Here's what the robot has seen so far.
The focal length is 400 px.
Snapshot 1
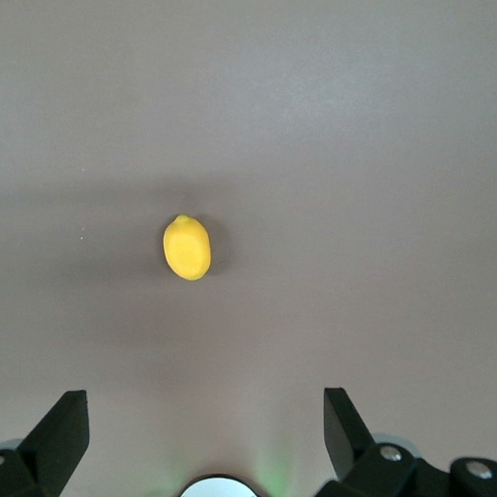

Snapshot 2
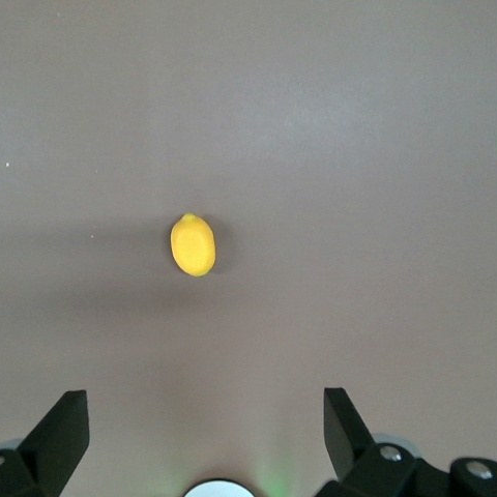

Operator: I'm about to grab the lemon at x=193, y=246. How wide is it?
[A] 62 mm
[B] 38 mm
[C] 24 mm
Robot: A
